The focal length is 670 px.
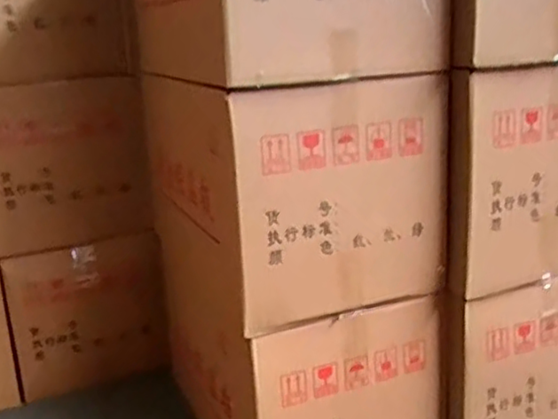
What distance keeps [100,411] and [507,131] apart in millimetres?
1127

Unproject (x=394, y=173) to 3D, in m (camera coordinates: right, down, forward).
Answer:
(0.196, -0.061, 1.133)

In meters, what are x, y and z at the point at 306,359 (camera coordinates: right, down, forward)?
(0.048, 0.260, 1.155)

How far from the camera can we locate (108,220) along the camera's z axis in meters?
1.635

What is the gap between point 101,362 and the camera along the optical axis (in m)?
1.705

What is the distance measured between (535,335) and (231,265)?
61.5 centimetres

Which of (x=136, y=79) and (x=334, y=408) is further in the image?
(x=136, y=79)

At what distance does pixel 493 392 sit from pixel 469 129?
0.525 metres

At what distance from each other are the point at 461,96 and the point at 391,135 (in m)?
0.133

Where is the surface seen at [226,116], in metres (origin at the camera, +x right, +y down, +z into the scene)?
(-0.079, -0.140, 1.007)

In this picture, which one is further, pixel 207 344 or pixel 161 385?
pixel 161 385

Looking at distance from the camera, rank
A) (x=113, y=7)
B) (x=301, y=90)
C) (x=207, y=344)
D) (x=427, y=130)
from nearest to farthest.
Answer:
(x=301, y=90) → (x=427, y=130) → (x=207, y=344) → (x=113, y=7)

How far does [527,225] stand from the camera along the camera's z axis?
121.5cm

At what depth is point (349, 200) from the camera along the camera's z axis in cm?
109.9

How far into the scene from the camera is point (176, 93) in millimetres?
1228

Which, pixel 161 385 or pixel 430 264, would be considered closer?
pixel 430 264

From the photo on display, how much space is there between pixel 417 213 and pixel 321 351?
295 mm

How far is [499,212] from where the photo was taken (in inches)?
47.12

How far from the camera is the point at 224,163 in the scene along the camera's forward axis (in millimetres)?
1059

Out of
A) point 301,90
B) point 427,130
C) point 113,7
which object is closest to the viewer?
point 301,90

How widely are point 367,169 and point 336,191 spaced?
7.0 centimetres

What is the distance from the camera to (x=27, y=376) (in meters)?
1.669

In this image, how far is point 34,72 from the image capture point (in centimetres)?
153.8
